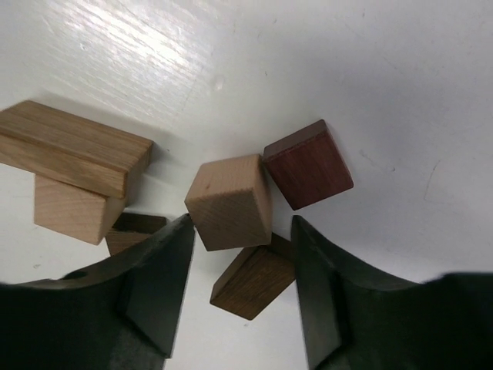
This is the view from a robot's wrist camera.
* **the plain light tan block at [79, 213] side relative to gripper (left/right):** Left.
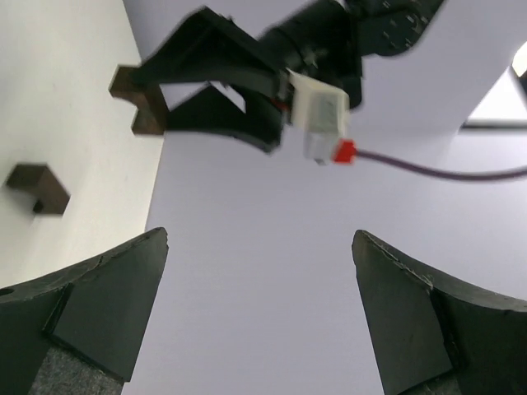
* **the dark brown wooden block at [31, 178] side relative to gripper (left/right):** Left.
